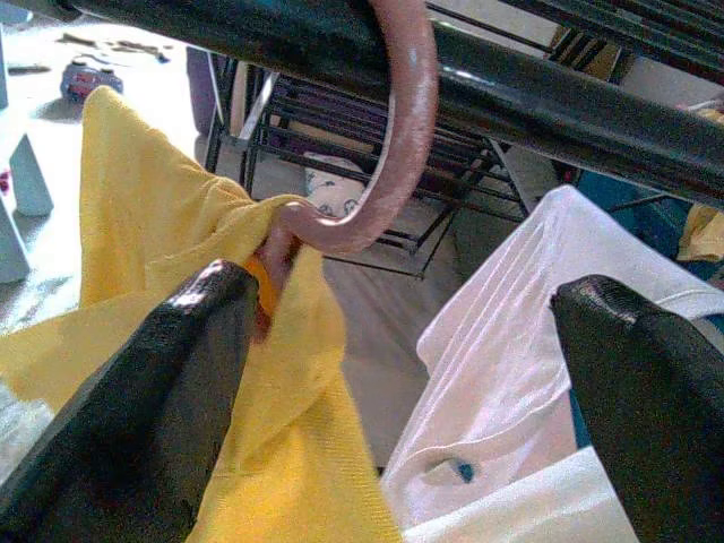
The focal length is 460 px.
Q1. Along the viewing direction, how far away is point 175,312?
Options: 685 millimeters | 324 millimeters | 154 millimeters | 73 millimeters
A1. 73 millimeters

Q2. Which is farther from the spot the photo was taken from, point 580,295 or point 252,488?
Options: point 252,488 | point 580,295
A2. point 252,488

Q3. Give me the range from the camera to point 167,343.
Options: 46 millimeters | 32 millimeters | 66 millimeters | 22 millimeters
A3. 66 millimeters

